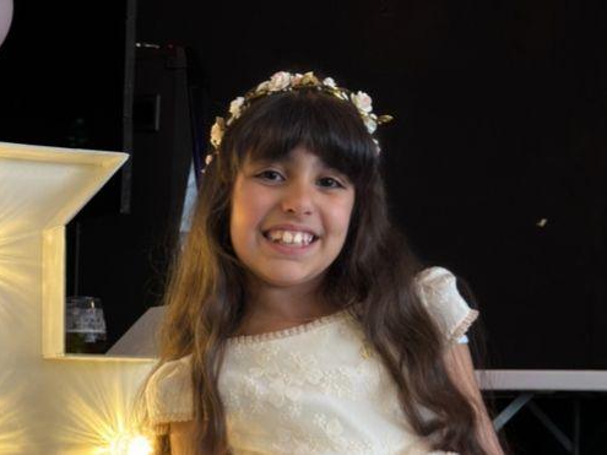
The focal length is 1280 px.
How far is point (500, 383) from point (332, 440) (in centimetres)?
166

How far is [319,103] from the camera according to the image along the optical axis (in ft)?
6.95

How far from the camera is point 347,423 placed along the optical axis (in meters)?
2.08

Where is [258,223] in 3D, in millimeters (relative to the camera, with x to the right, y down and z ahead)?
(-74, -6, 2077)

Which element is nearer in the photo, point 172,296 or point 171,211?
point 172,296

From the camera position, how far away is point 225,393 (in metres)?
2.13

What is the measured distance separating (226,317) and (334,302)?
0.19 meters

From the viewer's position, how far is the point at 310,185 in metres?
2.05

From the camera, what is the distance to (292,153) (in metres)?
2.06

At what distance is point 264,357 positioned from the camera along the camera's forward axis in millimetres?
2136

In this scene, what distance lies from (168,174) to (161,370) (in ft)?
8.38

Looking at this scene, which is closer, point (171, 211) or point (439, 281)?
point (439, 281)

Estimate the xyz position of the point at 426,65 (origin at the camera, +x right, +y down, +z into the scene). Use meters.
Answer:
(0.47, -0.63, 4.97)

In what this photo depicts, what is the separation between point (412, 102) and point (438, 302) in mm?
2811

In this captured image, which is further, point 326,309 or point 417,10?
point 417,10

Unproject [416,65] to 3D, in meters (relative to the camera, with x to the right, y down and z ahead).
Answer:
(0.44, -0.63, 4.97)

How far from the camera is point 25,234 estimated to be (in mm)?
2030

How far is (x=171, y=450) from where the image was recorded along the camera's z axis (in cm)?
225

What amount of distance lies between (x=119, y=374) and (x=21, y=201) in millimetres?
329

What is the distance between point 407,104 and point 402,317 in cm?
285

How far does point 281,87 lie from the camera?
85.0 inches
